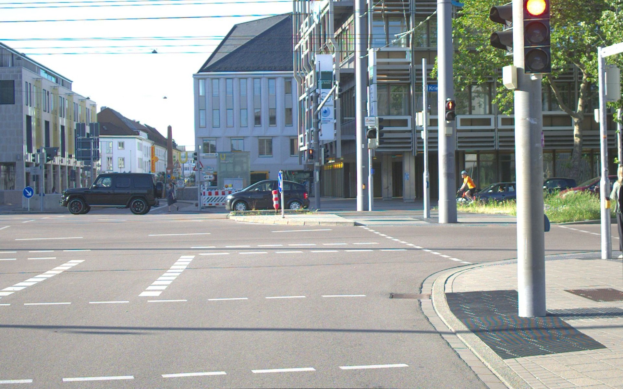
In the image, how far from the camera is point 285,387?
792 centimetres

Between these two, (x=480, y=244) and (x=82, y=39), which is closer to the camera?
(x=480, y=244)

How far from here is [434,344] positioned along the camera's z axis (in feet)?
32.8

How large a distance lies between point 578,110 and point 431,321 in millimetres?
53071

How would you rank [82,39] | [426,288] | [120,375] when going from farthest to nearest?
[82,39] → [426,288] → [120,375]

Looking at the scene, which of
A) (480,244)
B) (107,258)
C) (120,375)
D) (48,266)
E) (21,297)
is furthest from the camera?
(480,244)

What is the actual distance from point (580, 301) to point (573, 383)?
506 centimetres

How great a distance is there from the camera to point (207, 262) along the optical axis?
18.9 meters

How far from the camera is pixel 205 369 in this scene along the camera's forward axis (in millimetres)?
8601

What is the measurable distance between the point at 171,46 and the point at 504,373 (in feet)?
97.7

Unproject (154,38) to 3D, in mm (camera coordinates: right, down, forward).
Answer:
(-4742, -4637, 34024)

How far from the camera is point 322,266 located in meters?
18.1

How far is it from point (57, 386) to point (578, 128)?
62.5 meters

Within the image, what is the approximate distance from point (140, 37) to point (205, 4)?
2.24 meters

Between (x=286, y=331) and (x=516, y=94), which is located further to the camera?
(x=516, y=94)

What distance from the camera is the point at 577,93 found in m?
73.5

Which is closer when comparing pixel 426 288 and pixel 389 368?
pixel 389 368

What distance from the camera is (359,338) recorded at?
10408 millimetres

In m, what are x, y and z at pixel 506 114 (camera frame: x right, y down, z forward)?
(11.78, -4.50, 66.24)

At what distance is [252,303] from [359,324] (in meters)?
2.09

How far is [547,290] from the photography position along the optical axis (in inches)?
544

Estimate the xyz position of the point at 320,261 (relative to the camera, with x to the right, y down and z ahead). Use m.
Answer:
(0.19, 1.20, 19.00)

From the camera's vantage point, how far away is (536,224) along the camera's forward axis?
28470mm
